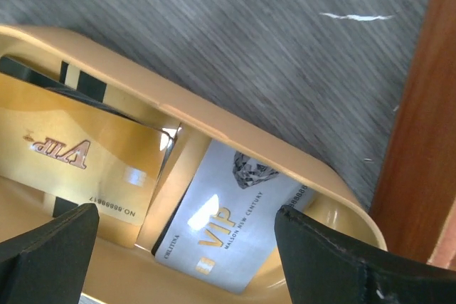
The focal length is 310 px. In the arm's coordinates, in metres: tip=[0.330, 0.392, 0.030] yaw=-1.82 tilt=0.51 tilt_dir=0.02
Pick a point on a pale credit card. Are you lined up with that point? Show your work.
Pale credit card: at (217, 245)
Going straight down, the gripper lands at: (185, 207)
Error right in the image ≈ 0.017 m
Error up in the image ≈ -0.022 m
Image right, in the arm's axes = (cos(yaw), sin(yaw)) = (cos(-1.82), sin(-1.82)) = (-0.247, -0.969)
Image up, in the arm's axes = (-sin(yaw), cos(yaw)) = (0.969, -0.247)
Move = error right × image right + error up × image up = 0.017 × (-0.247, -0.969) + (-0.022) × (0.969, -0.247) = (-0.026, -0.011) m
Target = tip + move = (0.330, 0.392) + (-0.026, -0.011) = (0.304, 0.381) m
Length of the move = √((-0.026)² + (-0.011)²) = 0.028 m
Lined up (within 0.02 m)? 0.028 ≥ 0.02, so no
